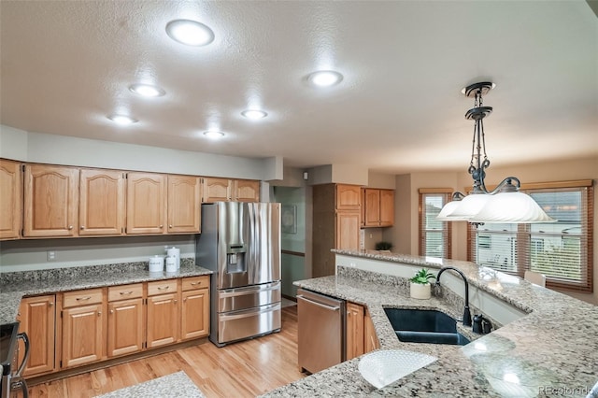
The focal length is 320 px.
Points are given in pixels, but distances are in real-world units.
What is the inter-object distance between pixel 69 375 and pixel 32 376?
0.31 metres

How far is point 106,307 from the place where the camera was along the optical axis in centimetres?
335

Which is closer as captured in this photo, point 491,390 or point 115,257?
point 491,390

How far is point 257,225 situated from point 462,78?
3010mm

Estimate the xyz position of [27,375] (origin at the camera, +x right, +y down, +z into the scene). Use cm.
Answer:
(-247, 160, 291)

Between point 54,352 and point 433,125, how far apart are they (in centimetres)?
412

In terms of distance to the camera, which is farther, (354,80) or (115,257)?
(115,257)

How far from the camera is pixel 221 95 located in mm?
2152

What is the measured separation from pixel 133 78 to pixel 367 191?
4978mm

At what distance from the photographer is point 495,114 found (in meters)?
2.53

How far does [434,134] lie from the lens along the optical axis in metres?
3.18

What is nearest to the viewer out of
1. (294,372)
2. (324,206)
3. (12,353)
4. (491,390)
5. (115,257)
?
(491,390)

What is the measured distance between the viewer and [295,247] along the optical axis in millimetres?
6078

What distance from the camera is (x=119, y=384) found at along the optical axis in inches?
120

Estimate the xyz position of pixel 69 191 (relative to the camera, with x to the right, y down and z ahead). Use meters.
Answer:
(-2.41, -0.08, 3.37)

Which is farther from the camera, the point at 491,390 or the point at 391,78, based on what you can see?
the point at 391,78

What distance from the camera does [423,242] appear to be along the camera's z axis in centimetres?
631

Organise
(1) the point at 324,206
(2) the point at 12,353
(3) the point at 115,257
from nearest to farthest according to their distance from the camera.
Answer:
(2) the point at 12,353 → (3) the point at 115,257 → (1) the point at 324,206

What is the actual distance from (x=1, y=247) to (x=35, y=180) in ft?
2.63

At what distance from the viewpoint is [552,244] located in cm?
498

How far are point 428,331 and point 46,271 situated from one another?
3859 mm

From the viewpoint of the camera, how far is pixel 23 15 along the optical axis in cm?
128

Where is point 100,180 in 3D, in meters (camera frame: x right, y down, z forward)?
(-2.21, -0.20, 3.57)
